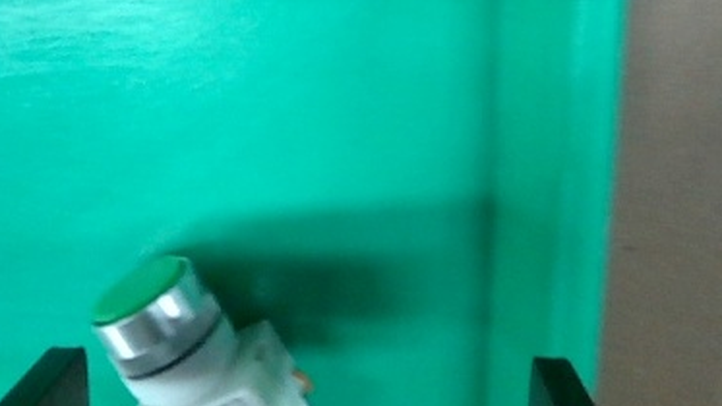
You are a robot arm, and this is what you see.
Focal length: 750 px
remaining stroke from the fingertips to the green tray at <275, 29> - 0.018 metres.
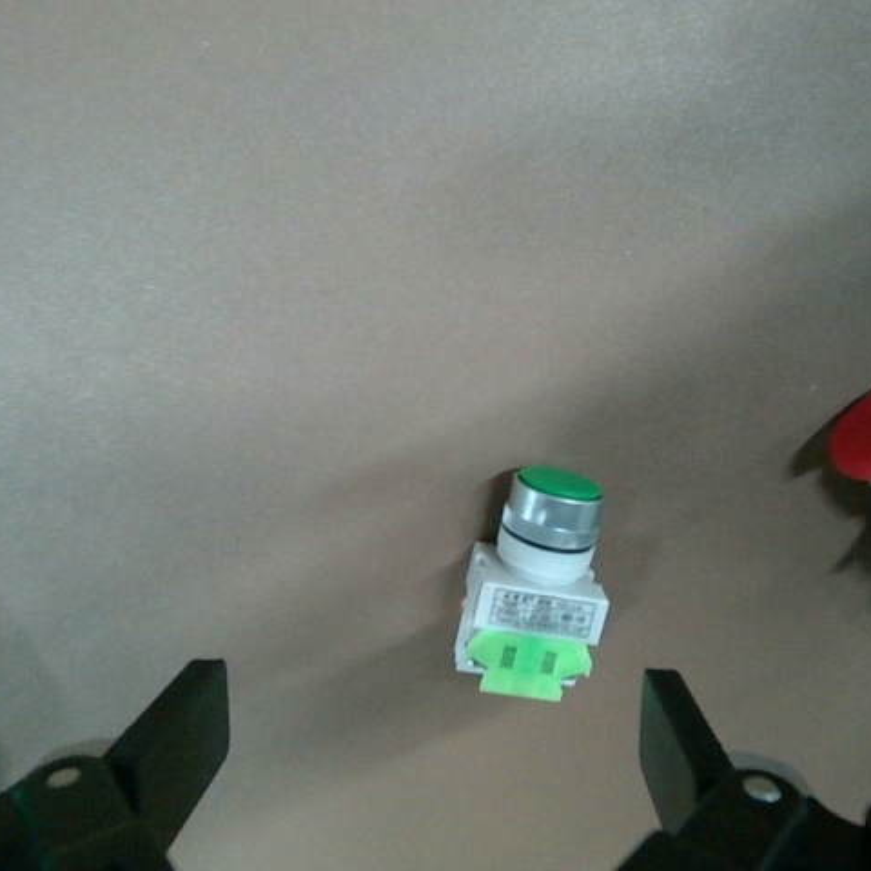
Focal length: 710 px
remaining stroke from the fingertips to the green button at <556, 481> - 0.037 metres.
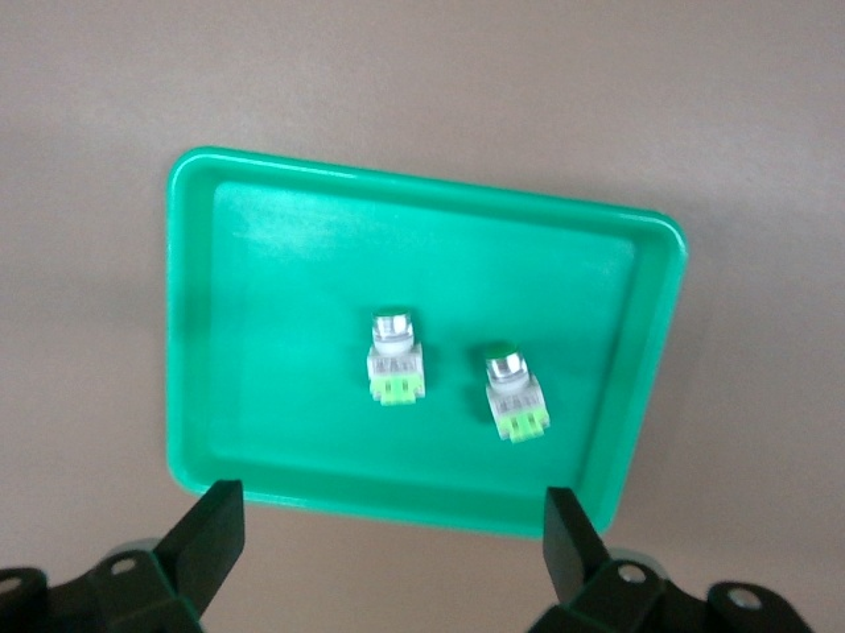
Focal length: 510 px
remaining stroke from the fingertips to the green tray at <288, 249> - 0.199 metres.
